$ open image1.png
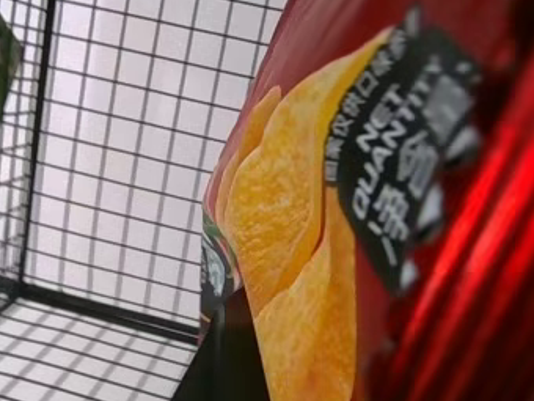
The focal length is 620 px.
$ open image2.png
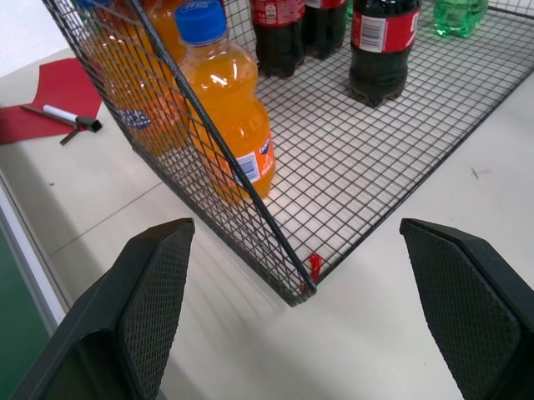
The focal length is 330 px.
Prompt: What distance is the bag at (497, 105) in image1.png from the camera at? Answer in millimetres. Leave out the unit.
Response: 49

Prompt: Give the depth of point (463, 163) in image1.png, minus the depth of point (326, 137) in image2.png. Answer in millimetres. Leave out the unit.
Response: -290

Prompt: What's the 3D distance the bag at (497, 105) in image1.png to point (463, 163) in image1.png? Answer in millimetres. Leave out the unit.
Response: 5

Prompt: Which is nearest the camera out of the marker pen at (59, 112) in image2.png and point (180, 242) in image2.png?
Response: point (180, 242) in image2.png

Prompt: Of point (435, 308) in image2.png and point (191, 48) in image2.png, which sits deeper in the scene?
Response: point (191, 48) in image2.png

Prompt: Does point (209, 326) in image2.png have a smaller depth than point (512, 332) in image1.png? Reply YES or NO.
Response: NO

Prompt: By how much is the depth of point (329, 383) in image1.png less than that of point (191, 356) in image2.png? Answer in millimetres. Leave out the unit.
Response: 173

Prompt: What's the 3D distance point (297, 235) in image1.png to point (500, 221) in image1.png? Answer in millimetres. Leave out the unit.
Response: 22

